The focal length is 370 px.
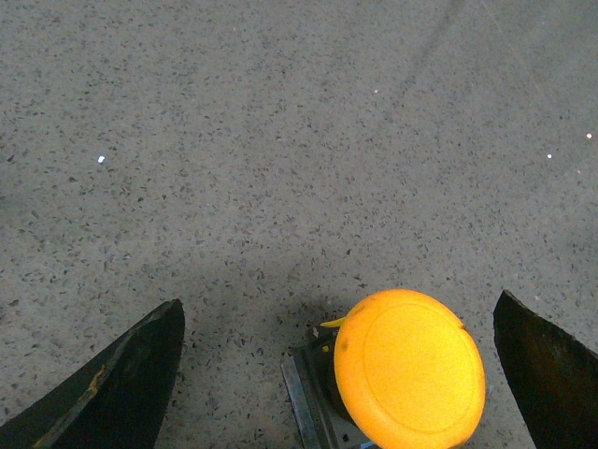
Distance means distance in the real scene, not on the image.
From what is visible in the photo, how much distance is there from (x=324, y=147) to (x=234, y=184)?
2.40 inches

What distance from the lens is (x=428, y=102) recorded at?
26.5cm

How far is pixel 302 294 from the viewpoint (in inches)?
6.57

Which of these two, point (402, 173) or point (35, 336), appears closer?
point (35, 336)

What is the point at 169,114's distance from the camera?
0.199m

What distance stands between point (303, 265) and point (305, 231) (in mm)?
18

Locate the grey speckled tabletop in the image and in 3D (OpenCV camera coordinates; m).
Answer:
(280, 141), at (-0.010, -0.049, 0.209)

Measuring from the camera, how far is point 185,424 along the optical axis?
0.131 m

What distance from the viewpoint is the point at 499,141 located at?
0.867 ft

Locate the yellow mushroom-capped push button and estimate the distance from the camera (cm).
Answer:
(411, 369), 8.3 cm

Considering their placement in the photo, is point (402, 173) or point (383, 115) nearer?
point (402, 173)

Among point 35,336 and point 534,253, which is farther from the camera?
point 534,253

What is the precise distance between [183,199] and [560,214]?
23.4 cm

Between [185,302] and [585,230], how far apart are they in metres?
0.250

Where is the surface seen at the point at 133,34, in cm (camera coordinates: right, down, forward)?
(-9.9, -11.8, 22.2)

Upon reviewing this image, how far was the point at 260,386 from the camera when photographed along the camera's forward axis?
0.143m

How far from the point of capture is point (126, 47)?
215 mm

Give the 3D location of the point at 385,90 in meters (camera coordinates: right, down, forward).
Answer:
(0.060, -0.097, 0.259)

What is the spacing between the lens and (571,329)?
0.196 m
